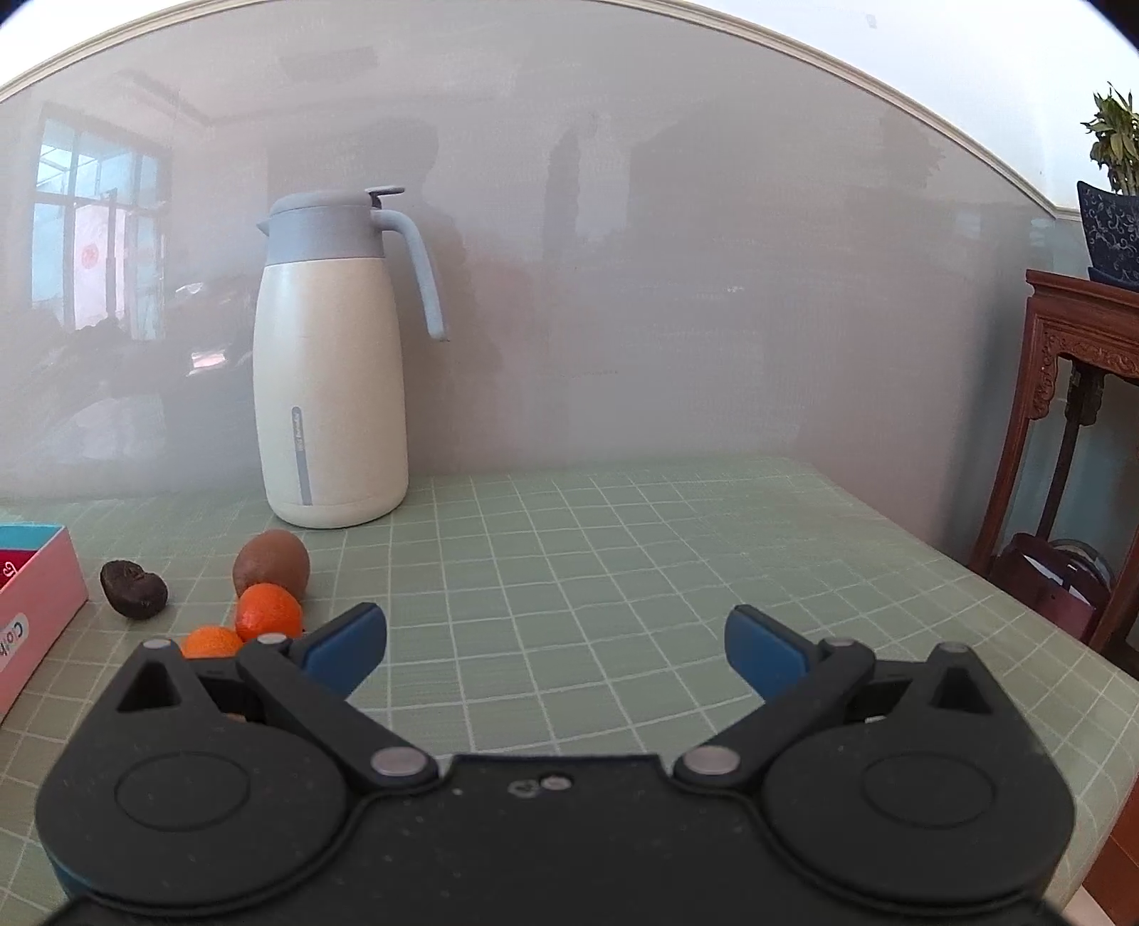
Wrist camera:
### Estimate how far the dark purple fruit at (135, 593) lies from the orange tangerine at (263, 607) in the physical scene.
11.6 cm

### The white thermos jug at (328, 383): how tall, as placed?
24.6 cm

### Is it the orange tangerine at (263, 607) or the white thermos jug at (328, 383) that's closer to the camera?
The orange tangerine

